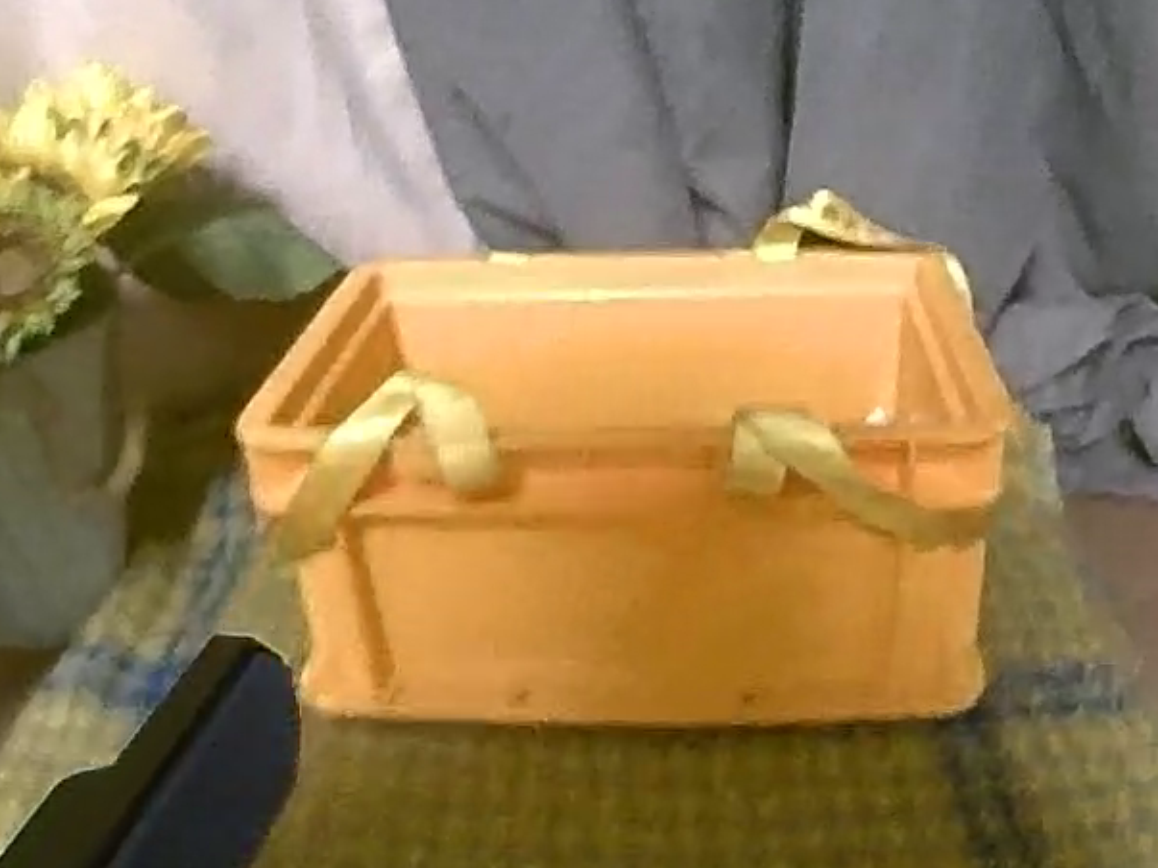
Side to side, the width of the orange bin is about 0.274 metres.
